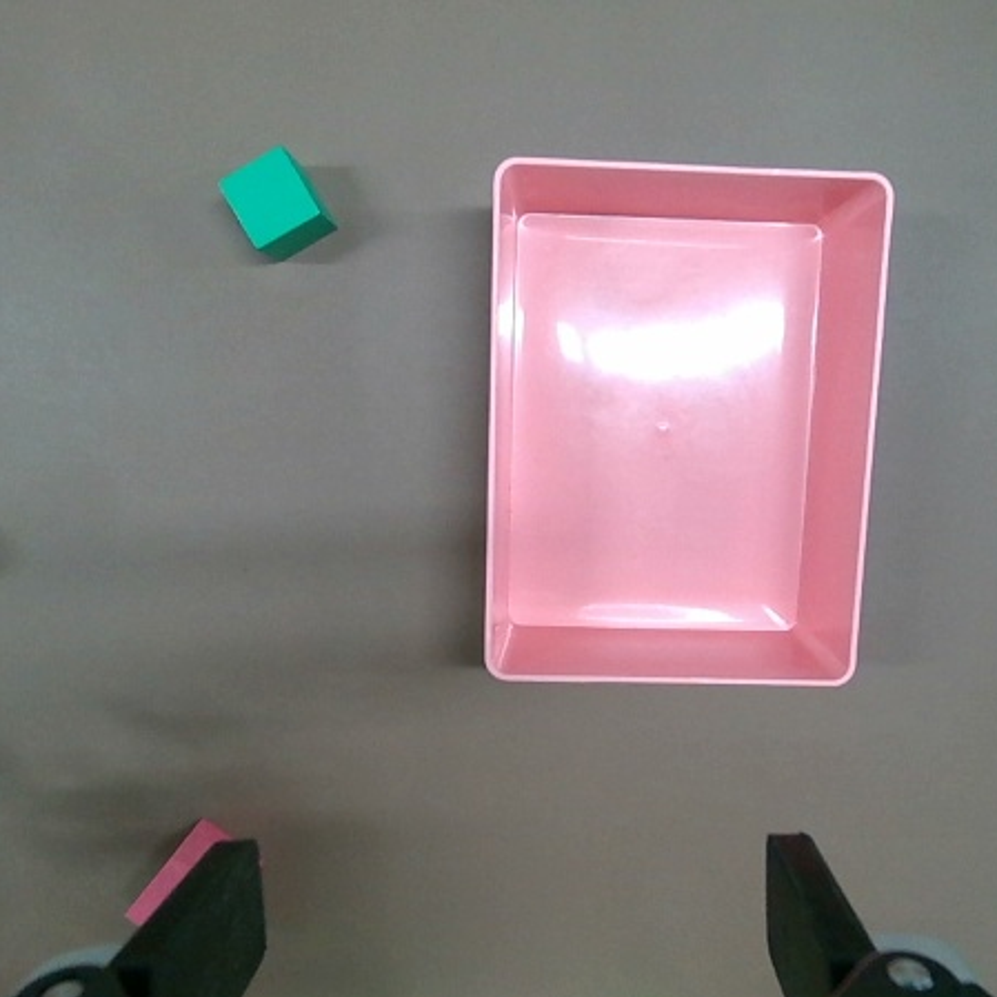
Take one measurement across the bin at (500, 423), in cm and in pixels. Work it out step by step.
Physical size: about 32.4 cm
Edges: (679, 682), (693, 167)
Size in the image = sqrt((693 - 679)^2 + (682 - 167)^2) = 515 px
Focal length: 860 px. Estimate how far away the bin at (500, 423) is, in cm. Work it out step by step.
Distance = focal length * physical size / size in the image = 860 * 32.4 / 515 = 54.1 cm
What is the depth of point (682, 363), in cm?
62.3
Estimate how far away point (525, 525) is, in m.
0.639
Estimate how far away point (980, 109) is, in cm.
60.0
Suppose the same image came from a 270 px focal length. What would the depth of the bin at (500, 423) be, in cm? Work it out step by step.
Distance = focal length * physical size / size in the image = 270 * 32.4 / 515 = 17.0 cm
